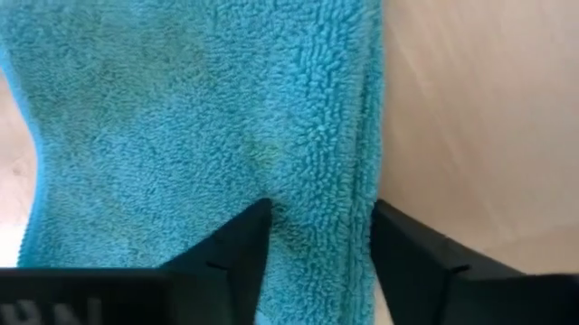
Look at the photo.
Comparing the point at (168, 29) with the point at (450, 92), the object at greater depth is the point at (168, 29).
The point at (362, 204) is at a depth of ten centimetres.
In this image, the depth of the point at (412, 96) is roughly nine centimetres.
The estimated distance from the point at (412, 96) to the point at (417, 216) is four centimetres.
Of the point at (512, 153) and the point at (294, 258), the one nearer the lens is the point at (512, 153).
